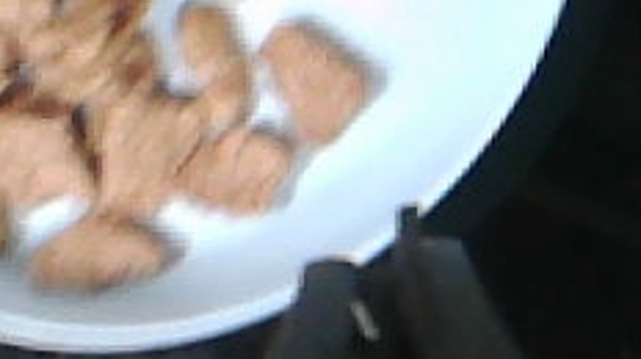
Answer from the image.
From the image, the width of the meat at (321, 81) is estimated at 1.6 centimetres.
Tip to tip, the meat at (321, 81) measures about 2.3 centimetres.
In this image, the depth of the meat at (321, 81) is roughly 25.8 centimetres.
